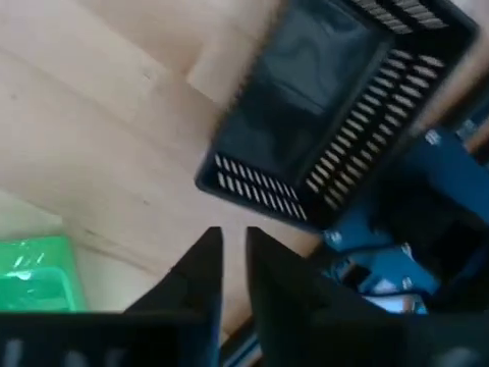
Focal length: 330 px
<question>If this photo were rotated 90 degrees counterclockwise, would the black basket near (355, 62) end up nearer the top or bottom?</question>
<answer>top</answer>
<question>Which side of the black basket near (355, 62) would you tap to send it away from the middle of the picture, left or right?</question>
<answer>left</answer>
